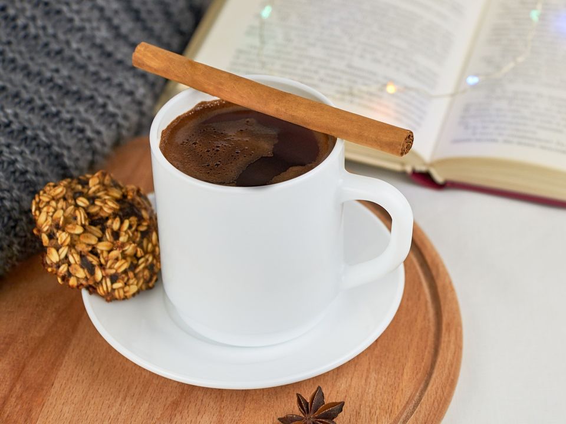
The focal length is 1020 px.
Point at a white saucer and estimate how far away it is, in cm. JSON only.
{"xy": [256, 364], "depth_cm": 42.5}
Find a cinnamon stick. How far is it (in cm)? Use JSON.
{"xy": [274, 101], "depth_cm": 40.7}
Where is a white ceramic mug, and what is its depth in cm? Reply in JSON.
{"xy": [263, 241], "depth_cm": 39.7}
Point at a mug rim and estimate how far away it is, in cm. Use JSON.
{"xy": [239, 188], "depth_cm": 38.1}
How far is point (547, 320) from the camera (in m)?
0.50
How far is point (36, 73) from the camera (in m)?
0.52
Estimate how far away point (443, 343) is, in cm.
45.8
